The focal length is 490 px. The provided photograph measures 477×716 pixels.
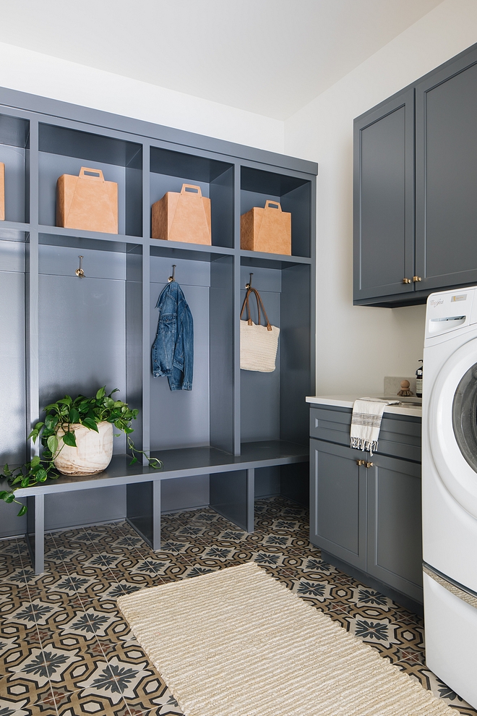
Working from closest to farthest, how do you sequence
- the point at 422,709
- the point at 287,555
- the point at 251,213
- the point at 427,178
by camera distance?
the point at 422,709, the point at 427,178, the point at 287,555, the point at 251,213

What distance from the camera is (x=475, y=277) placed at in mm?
2027

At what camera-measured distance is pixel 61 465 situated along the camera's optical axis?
103 inches

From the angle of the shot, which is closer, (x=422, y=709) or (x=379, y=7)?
(x=422, y=709)

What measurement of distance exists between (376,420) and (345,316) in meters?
1.22

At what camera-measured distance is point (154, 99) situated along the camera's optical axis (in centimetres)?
344

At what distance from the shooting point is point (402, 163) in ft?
7.90

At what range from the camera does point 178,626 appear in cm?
198

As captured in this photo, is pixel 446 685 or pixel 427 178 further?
pixel 427 178

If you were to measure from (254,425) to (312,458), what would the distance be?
44.0 inches

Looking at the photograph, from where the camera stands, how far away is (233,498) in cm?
323

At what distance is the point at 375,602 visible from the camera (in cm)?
218

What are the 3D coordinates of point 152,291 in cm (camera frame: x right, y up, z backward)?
(-60, 46, -337)

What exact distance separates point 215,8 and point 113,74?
0.99 metres

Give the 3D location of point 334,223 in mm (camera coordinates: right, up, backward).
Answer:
(670, 930, -3367)

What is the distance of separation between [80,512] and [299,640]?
179cm

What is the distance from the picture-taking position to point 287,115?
12.7ft

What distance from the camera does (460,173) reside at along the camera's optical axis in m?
2.12

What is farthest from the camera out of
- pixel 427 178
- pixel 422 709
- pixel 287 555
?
pixel 287 555

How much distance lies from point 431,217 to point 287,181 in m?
1.49

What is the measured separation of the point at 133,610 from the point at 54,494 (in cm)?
121

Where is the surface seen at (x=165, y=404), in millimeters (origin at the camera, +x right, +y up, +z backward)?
(-522, -332, -3455)
